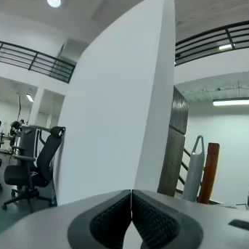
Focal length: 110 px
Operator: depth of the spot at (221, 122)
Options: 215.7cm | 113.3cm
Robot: 215.7cm
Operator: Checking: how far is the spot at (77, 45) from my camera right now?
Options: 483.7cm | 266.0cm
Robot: 483.7cm
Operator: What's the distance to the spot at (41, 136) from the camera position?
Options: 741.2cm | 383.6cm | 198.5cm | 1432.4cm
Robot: 198.5cm
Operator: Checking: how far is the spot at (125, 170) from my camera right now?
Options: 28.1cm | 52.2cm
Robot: 28.1cm
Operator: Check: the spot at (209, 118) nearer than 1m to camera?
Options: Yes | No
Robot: No
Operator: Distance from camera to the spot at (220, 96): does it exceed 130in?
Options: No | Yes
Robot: No
